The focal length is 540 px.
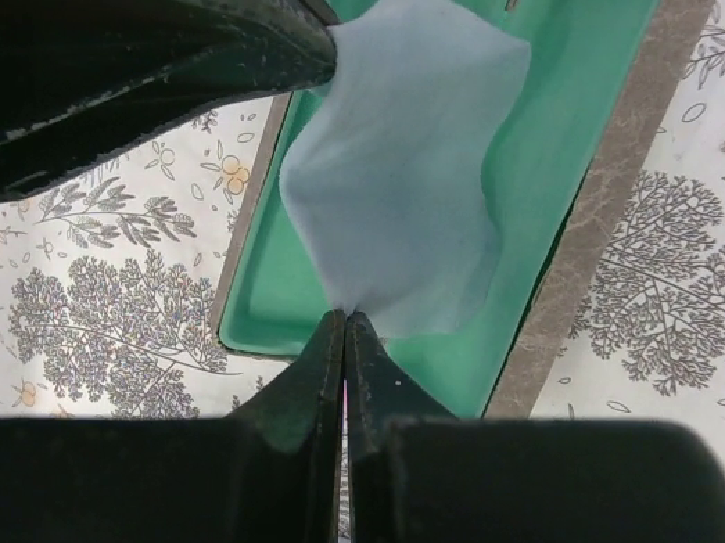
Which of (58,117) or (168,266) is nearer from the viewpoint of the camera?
(58,117)

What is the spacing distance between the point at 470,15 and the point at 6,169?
0.12m

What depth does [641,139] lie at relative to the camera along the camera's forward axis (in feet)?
0.44

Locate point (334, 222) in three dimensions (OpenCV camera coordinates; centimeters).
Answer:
(-0.8, -1.3, 14.5)

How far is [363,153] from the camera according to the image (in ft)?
0.47

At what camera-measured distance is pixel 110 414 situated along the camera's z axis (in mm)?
290

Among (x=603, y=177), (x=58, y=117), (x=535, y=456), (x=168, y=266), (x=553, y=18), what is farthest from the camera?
(x=168, y=266)

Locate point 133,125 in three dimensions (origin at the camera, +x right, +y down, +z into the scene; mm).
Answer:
(-45, -29, 104)

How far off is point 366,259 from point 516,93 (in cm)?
7.1

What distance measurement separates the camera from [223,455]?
32 millimetres

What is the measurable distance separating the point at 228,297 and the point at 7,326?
0.21 meters

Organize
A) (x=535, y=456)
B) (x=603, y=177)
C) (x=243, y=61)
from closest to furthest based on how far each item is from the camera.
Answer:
(x=535, y=456) → (x=243, y=61) → (x=603, y=177)

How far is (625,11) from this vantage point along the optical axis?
5.48 inches

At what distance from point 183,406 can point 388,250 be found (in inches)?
6.53

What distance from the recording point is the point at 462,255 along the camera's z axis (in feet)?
0.56

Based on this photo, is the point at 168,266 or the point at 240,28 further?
the point at 168,266

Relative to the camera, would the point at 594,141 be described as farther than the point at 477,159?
No

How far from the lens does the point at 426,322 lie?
17.7 cm

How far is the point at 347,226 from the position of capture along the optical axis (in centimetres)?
14.8

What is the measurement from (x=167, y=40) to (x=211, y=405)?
0.682 feet

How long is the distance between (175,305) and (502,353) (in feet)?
0.56

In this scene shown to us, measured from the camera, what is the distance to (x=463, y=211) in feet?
0.56

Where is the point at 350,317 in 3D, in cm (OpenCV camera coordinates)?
(-0.3, 1.2, 14.1)
